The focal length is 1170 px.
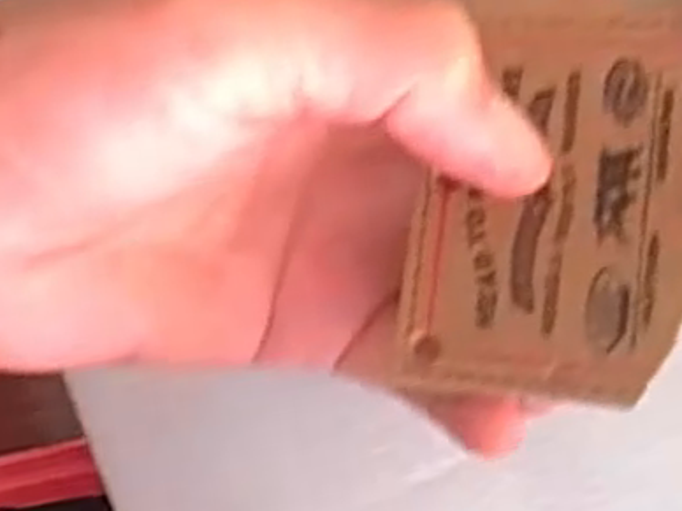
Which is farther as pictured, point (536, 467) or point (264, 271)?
point (536, 467)

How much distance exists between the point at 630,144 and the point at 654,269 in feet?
0.071

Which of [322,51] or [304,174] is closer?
[322,51]

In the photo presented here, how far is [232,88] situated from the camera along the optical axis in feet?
0.562

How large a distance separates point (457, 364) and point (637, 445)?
0.233 ft

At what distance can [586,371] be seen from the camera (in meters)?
0.188

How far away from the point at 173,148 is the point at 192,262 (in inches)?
1.71

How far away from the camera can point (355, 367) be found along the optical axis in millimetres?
228

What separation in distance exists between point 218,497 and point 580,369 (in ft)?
0.304

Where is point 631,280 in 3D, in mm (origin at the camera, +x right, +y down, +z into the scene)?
(47, 4, 189)

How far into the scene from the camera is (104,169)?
6.95 inches

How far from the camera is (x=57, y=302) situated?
20.1 centimetres

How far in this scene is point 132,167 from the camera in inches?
6.96

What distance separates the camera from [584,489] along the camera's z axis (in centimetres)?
24.4

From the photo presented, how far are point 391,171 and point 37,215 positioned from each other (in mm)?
68

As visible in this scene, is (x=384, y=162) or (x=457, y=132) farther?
(x=384, y=162)

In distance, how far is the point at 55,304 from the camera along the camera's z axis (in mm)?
201

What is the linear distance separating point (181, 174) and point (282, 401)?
8.3 cm

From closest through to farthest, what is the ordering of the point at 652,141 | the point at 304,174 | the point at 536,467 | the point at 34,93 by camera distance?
the point at 34,93
the point at 652,141
the point at 304,174
the point at 536,467

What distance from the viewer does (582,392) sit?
7.41 inches

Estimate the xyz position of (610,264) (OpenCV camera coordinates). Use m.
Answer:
(0.044, 0.001, 0.191)

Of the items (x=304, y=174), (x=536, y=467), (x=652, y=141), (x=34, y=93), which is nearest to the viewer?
(x=34, y=93)

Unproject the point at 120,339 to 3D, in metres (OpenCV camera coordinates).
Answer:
(-0.040, 0.015, 0.212)
